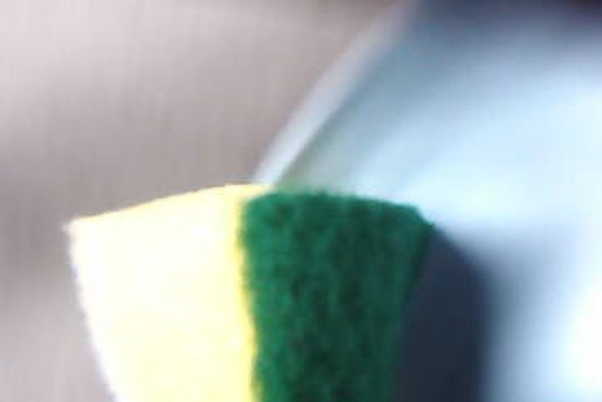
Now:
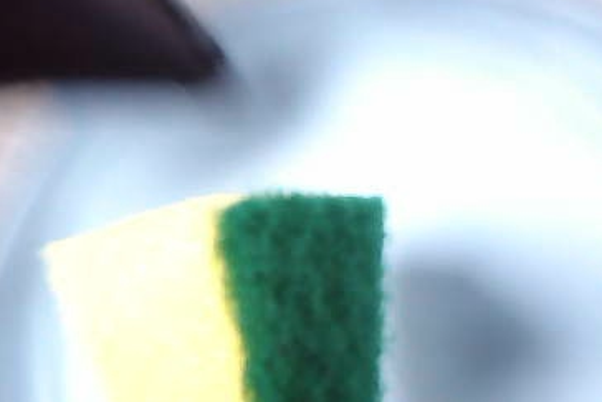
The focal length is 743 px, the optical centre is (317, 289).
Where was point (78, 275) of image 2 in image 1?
moved
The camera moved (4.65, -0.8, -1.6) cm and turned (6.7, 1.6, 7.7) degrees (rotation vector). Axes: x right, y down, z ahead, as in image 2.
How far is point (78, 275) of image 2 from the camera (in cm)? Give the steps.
In image 1: it moved, so can't triangulate
Estimated depth ≈ 13.6 cm
